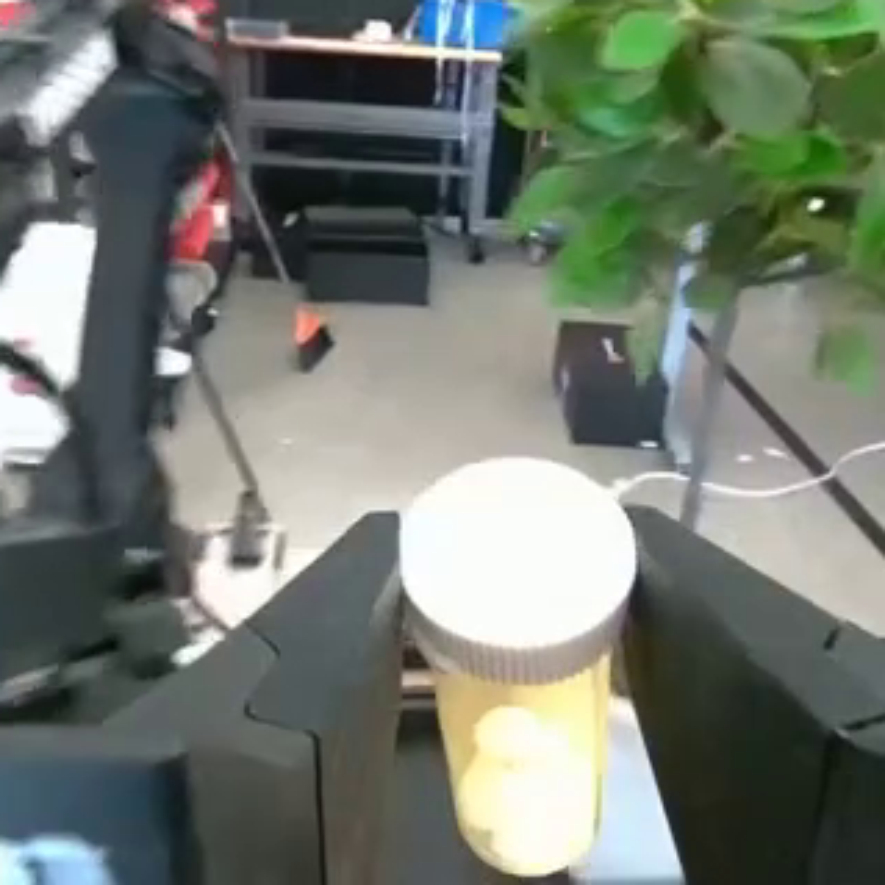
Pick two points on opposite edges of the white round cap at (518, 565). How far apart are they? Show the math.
True span ≈ 2.5 cm
Opposite edges: (518, 459), (518, 681)
Apparent span = 681 - 459 = 222 px
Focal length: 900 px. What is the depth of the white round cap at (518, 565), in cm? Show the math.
Distance = focal length · true span / apparent span = 900 · 2.5 / 222 = 10.1 cm
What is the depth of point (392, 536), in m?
0.096
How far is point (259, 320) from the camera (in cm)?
353.8
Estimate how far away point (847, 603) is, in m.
2.115
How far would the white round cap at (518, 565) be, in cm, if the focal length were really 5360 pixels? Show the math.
Distance = focal length · true span / apparent span = 5360 · 2.5 / 222 = 60.4 cm
